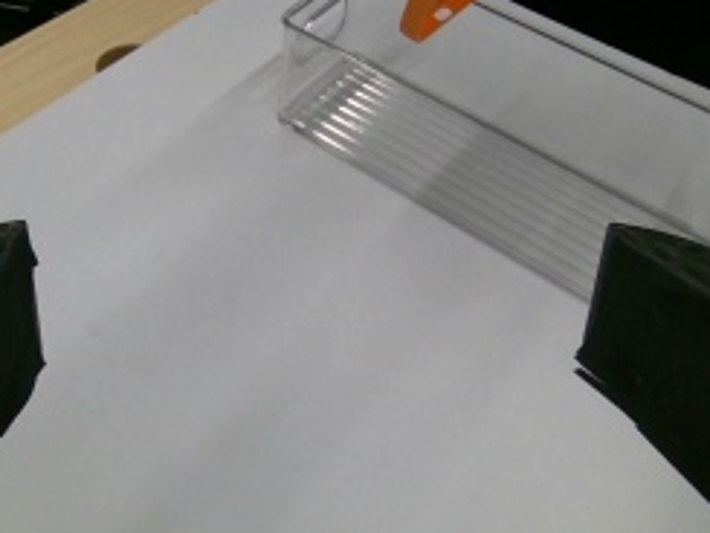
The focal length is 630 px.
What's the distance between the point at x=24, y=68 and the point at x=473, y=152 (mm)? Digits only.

321

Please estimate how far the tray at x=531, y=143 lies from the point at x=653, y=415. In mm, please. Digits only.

358

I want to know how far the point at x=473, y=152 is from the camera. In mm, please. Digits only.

411

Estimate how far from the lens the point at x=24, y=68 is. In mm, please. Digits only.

425

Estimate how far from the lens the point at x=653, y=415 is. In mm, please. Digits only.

89

